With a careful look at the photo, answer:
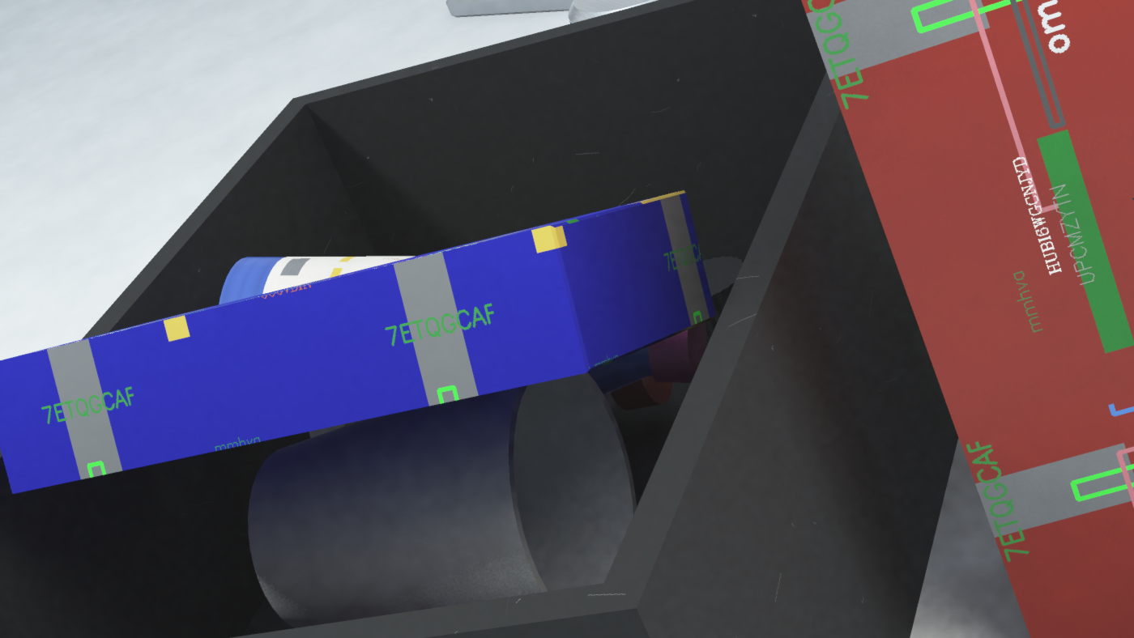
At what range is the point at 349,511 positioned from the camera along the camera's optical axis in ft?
2.172

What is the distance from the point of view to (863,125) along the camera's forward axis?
0.519 m

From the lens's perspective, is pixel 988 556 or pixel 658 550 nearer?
pixel 658 550

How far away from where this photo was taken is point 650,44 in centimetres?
80.8

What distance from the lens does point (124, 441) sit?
62.1 cm

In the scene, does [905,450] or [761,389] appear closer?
[761,389]

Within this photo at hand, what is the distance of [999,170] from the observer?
0.521 meters

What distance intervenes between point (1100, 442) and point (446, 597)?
0.204m

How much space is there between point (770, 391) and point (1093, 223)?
0.297 ft

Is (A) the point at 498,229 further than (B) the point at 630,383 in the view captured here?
Yes

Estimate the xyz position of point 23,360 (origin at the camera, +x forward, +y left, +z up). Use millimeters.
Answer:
(631, 156, -12)

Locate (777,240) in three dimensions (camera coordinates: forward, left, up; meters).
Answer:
(0.591, -0.057, 0.021)

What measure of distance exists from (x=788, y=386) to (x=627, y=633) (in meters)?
0.123

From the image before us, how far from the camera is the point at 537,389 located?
2.269 feet

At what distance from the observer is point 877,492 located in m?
0.618

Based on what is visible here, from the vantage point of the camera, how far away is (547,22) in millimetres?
1250
